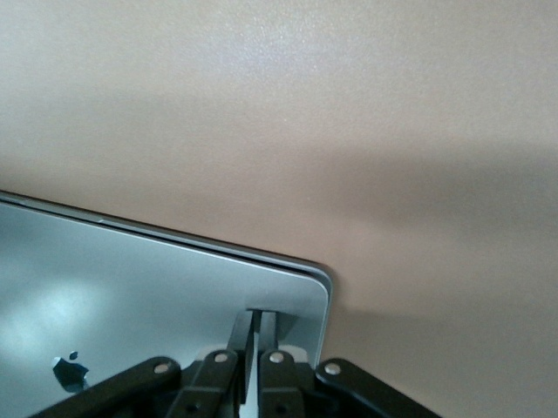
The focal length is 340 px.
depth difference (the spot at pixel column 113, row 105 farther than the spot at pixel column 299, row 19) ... 31 mm
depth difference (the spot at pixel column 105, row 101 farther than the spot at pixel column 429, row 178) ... 26 mm
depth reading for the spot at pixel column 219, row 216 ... 169 mm
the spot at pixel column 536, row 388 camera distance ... 154 mm
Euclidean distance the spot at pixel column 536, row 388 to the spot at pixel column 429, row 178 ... 111 mm
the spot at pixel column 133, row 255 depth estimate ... 181 mm
